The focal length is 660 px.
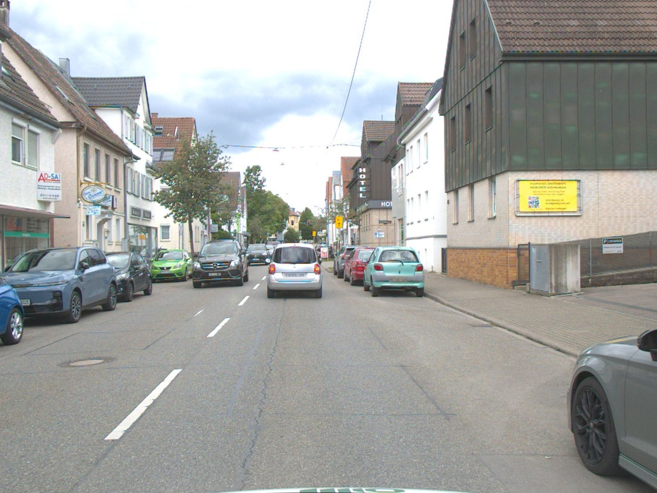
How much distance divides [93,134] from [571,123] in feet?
64.8

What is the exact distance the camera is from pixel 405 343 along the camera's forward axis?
1083cm

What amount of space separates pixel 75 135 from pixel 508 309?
20.4 m

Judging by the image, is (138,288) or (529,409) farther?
(138,288)

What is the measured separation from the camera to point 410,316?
15.2m

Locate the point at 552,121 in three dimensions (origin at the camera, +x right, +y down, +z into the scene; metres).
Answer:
(6.88, -3.68, 20.52)

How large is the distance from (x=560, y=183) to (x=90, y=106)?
2781 cm

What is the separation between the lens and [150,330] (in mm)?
12971

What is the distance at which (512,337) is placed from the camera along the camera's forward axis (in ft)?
38.3

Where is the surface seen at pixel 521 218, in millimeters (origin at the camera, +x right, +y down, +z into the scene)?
(5952, -814, 20544)

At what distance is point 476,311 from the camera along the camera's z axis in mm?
15892

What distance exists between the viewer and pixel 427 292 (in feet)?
70.1

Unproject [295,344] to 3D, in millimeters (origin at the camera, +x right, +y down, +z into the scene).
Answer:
(-529, 1496, 10634)

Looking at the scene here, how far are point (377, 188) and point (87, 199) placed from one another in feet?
104

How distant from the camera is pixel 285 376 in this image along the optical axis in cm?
799

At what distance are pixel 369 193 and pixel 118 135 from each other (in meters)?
26.4

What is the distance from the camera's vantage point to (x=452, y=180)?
27400 millimetres

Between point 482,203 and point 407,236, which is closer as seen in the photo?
point 482,203

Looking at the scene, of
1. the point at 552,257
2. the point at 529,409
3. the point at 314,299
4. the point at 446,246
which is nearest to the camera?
the point at 529,409

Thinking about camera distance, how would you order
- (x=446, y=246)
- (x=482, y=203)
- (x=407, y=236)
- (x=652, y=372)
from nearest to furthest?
1. (x=652, y=372)
2. (x=482, y=203)
3. (x=446, y=246)
4. (x=407, y=236)

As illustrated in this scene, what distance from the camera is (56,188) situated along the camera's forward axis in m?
24.0

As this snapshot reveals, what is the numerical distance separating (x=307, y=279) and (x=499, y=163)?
7.30m

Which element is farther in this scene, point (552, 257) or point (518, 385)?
point (552, 257)
